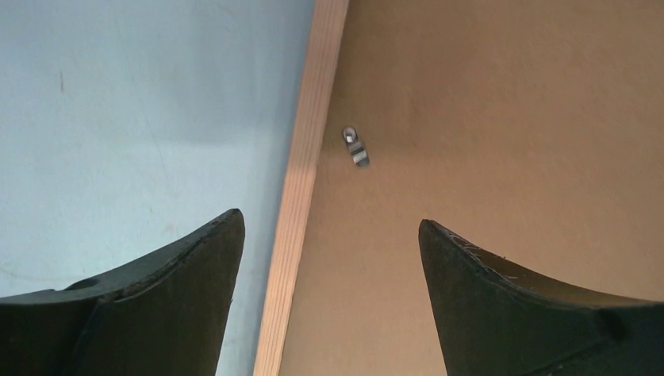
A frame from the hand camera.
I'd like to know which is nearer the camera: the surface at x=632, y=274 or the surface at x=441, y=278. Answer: The surface at x=441, y=278.
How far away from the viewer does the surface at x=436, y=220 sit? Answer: 19.7 cm.
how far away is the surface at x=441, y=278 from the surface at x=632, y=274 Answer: 18.0 cm.
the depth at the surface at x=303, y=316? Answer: 21.0 cm.
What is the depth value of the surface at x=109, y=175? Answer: 18.3 cm.
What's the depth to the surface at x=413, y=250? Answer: 20.1 cm.
